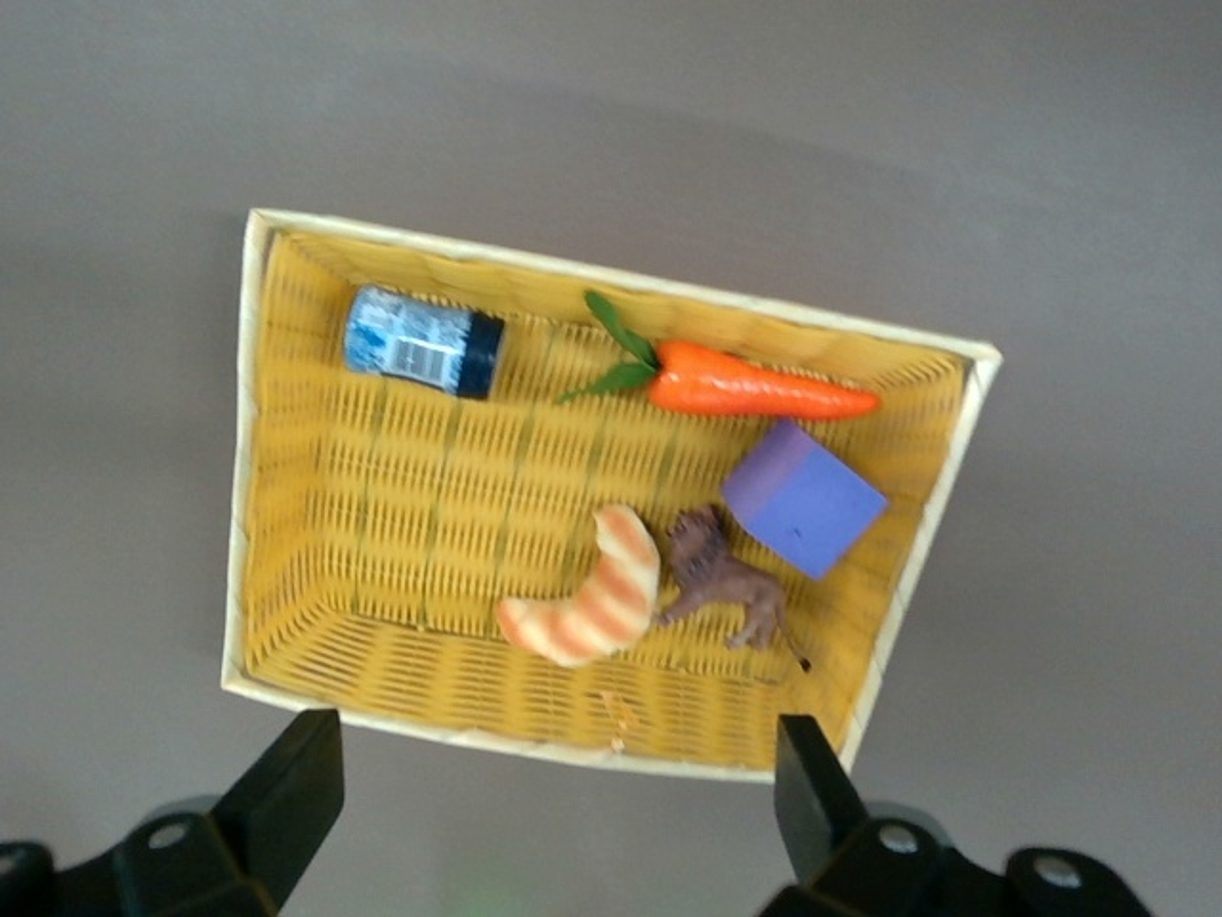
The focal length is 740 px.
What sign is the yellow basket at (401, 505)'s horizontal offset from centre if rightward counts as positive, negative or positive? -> negative
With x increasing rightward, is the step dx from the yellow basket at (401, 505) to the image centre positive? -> yes
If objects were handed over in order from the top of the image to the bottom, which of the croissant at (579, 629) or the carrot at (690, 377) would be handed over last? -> the croissant
